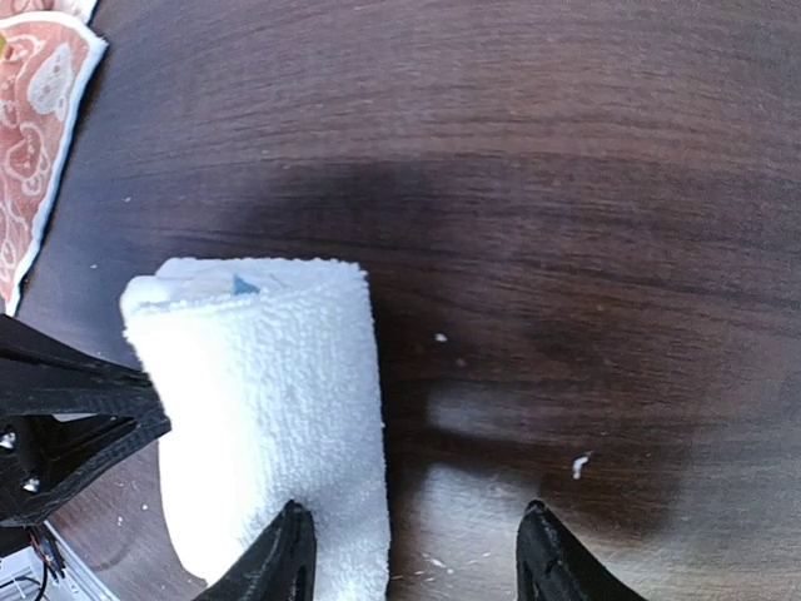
The distance separating the towel at (x=254, y=347) from the fingertips is 5.6cm.
